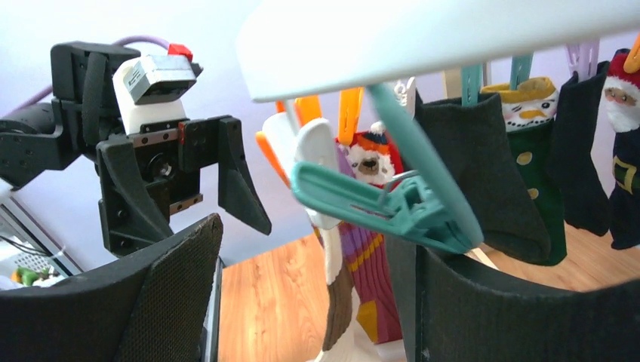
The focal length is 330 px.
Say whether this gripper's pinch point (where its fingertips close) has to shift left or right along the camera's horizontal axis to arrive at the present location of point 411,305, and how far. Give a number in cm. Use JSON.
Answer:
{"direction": "right", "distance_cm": 3.7}

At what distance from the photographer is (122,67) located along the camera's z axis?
0.835ft

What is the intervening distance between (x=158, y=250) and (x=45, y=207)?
0.772 m

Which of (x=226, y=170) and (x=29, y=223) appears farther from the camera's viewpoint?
(x=29, y=223)

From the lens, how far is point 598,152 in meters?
0.540

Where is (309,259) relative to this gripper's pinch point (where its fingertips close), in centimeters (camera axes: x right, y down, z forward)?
(-1.1, 15.5, 55.4)

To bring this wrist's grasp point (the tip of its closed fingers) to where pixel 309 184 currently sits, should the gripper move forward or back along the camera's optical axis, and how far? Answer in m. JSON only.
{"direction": "back", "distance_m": 0.054}

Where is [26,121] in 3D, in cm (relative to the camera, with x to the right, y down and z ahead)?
(-27.0, -5.4, 29.9)

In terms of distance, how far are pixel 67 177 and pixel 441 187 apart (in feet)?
2.583

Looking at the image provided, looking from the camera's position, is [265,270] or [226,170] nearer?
[226,170]

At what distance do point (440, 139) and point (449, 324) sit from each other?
0.977 ft

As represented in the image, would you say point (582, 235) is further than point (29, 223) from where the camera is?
No

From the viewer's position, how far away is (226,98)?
2.129 feet

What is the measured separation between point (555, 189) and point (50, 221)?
0.897 m

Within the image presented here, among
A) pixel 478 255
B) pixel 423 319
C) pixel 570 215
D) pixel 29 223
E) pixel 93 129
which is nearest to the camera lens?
pixel 423 319

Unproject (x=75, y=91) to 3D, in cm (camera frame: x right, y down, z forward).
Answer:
(-22.3, -8.1, 29.7)

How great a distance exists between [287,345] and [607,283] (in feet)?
1.638

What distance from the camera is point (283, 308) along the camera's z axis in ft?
2.015

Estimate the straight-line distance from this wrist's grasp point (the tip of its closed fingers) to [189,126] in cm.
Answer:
19.7

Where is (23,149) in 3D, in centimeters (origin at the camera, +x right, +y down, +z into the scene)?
(-27.1, -2.7, 29.6)

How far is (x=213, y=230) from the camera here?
135 mm

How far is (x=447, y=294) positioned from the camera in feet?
0.256

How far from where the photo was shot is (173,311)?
97 millimetres

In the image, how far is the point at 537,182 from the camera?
355mm

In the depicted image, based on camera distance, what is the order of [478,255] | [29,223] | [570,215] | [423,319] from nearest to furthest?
1. [423,319]
2. [570,215]
3. [478,255]
4. [29,223]

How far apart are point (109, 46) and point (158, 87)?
4.43 inches

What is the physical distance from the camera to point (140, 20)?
0.561 meters
